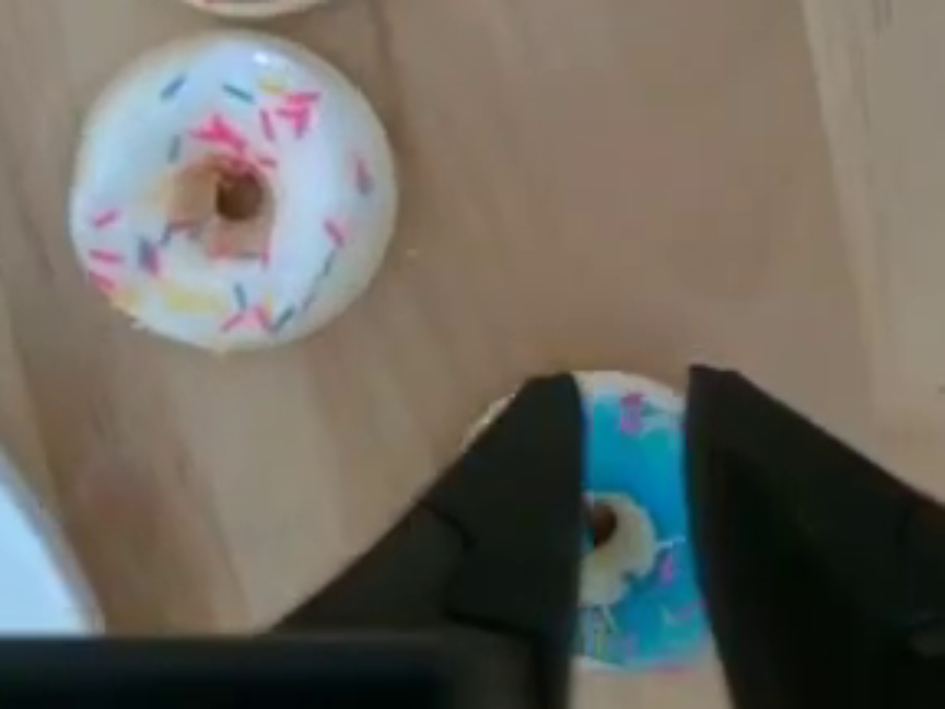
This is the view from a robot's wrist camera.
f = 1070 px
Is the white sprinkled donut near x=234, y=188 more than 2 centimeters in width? Yes.
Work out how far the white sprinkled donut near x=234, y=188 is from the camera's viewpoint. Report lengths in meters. The white sprinkled donut near x=234, y=188 sits about 0.162 meters away.
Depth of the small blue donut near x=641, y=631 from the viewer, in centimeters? The small blue donut near x=641, y=631 sits about 16.6 centimeters away.
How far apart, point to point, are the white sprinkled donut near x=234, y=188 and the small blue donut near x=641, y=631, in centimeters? About 9.4 centimeters, straight-line.
